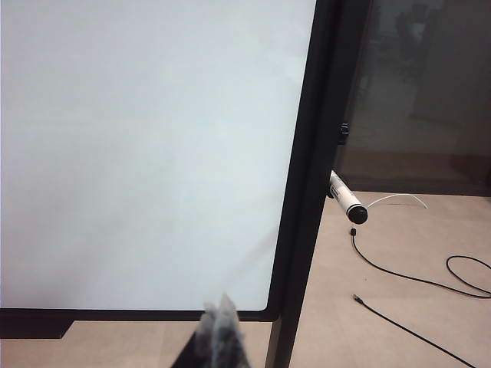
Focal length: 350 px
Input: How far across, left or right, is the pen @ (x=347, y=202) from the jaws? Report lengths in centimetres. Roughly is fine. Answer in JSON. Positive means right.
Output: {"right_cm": 8}
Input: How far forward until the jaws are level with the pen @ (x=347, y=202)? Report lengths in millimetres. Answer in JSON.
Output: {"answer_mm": 172}
